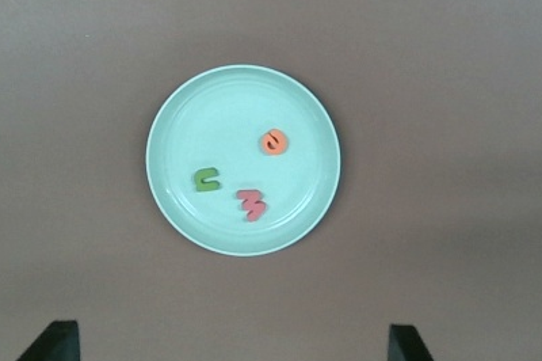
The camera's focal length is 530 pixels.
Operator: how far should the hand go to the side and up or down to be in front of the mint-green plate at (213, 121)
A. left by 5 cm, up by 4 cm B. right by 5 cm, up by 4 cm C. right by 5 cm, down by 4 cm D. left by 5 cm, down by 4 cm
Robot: A
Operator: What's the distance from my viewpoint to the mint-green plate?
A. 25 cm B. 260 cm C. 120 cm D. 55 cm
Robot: D
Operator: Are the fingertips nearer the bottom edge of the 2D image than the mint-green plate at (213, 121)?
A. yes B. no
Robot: A
